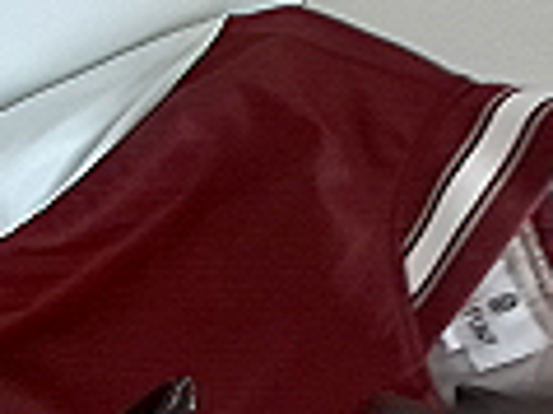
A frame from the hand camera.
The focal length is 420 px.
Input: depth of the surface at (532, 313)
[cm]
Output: 19.3 cm
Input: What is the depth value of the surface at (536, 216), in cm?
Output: 20.2 cm
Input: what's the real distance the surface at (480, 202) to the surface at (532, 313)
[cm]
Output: 5.5 cm
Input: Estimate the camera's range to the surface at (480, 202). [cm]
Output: 18.9 cm
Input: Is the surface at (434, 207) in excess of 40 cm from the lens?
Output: no
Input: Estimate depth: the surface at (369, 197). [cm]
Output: 20.7 cm
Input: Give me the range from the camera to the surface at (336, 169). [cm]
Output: 21.1 cm
